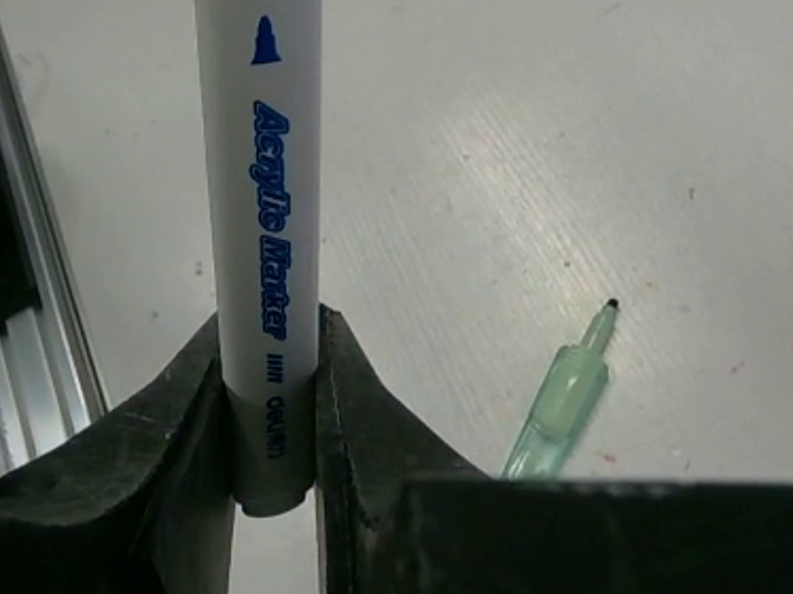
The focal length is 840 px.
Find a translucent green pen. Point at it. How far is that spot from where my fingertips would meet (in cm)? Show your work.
Where the fingertips would meet: pixel (276, 331), depth ≈ 14.9 cm
Translucent green pen: pixel (575, 380), depth ≈ 42.2 cm
Forward = object depth - fingertip depth = 42.2 - 14.9 = 27.3 cm
Right of the fingertips ≈ 14.2 cm
Down from the fingertips ≈ 5.9 cm
Straight-line distance = sqrt(forward^2 + right^2 + down^2) = sqrt(27.3^2 + 14.2^2 + 5.9^2) = 31.3 cm
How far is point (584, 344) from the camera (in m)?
0.43
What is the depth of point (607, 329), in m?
0.43
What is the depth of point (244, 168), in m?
0.09
